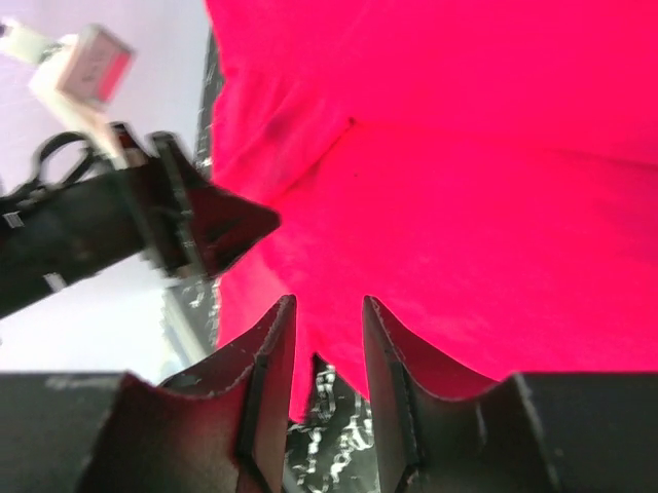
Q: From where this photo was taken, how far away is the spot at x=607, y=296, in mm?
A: about 180 millimetres
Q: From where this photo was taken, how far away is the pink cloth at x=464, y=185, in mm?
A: about 229 millimetres
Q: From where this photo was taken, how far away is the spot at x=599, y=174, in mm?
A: about 176 millimetres
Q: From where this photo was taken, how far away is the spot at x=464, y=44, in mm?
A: about 214 millimetres
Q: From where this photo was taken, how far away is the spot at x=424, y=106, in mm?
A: about 239 millimetres
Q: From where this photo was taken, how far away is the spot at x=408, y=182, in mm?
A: about 260 millimetres
